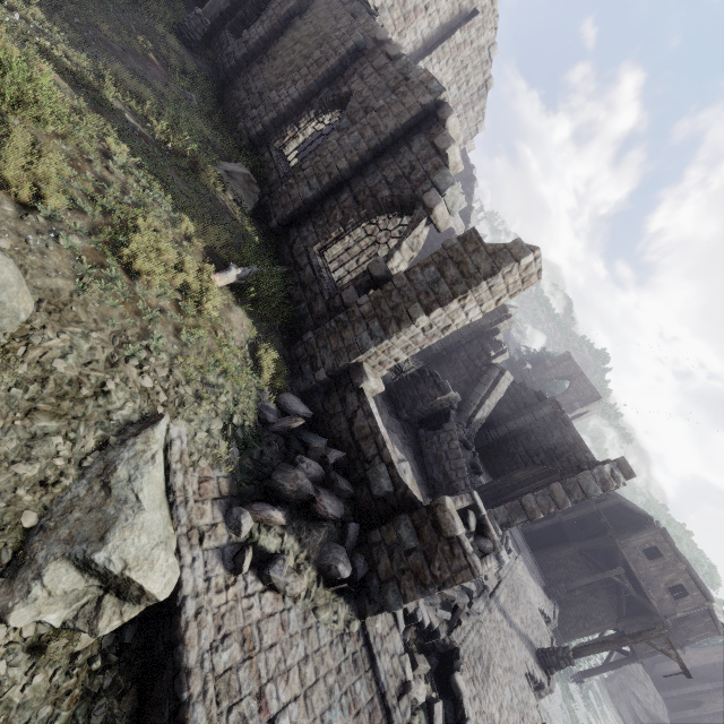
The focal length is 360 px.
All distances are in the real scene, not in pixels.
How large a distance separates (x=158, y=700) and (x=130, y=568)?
1.57m

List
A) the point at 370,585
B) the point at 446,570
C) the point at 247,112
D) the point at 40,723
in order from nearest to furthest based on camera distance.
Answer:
the point at 40,723 < the point at 446,570 < the point at 370,585 < the point at 247,112

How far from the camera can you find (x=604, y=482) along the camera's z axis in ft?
38.1

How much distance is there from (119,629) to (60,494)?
1.61m

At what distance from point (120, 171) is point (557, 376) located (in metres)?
41.4

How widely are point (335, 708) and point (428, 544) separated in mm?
2625

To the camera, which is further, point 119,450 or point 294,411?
point 294,411

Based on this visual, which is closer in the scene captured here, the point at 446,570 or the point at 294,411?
the point at 446,570

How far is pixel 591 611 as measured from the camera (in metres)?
26.5

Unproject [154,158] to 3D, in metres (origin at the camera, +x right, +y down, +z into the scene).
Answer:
(-4.30, -4.21, 7.50)

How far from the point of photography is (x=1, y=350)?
3553mm

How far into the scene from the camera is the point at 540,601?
2058cm

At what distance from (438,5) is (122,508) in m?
22.1

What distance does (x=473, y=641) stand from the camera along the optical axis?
1007 cm

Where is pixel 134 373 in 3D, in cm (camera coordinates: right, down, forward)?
(-310, 16, 492)

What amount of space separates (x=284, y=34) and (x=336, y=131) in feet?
24.0

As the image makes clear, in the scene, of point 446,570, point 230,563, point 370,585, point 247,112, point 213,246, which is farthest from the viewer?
point 247,112

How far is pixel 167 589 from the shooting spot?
3.76 metres

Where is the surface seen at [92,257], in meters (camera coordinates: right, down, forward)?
(-3.75, -1.45, 5.03)

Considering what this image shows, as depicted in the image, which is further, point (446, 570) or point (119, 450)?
point (446, 570)

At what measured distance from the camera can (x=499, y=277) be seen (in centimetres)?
734

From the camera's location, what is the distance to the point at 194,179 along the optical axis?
8.65m

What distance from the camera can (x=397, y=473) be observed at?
23.8ft
